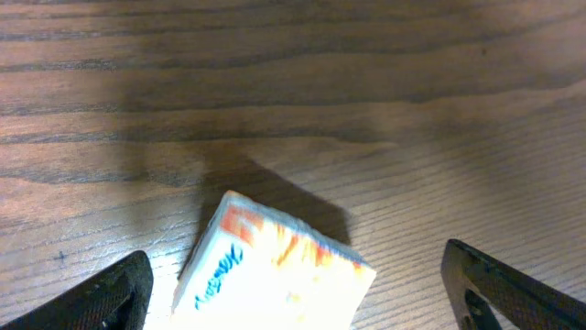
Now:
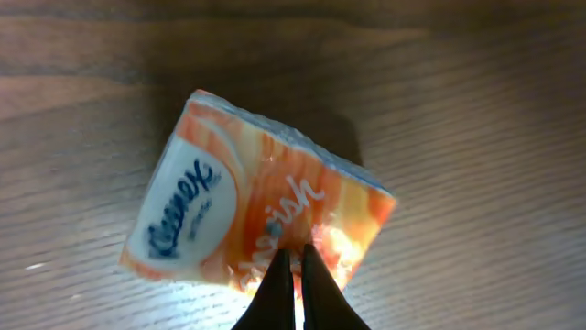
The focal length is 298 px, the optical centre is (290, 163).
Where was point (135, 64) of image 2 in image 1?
[181, 171]
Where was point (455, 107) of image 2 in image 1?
[419, 197]
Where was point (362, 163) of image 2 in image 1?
[349, 242]
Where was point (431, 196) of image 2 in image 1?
[404, 266]
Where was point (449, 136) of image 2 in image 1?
[416, 218]
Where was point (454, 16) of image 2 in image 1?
[415, 132]
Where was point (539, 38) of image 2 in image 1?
[477, 145]
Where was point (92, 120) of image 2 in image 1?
[145, 213]
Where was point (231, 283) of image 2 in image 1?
out of view
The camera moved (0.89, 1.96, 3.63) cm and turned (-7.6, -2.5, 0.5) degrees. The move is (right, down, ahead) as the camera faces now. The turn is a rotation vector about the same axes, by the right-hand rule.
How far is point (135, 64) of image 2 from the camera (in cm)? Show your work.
Match in image 1: (181, 171)
Lens distortion: small
Without the rotation = (181, 171) rotated by (7.6, 2.5, -0.5) degrees = (195, 132)
Shift in y = 132 - 64 = 68 px
Pixels from centre = 132 - 163 = -31 px
Depth = (focal length × move down - pixels from centre × move ahead) / shift = (298 × 1.96 - (-31) × 3.63) / 68 = (584.08 - (-112.53)) / 68 = 696.61 / 68 = 10.2 cm
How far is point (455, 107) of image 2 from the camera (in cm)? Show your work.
Match in image 1: (419, 197)
Lens distortion: small
Without the rotation = (419, 197) rotated by (7.6, 2.5, -0.5) degrees = (434, 156)
Shift in y = 156 - 107 = 49 px
Pixels from centre = 156 - 163 = -7 px
Depth = (focal length × move down - pixels from centre × move ahead) / shift = (298 × 1.96 - (-7) × 3.63) / 49 = (584.08 - (-25.41)) / 49 = 609.49 / 49 = 12.4 cm
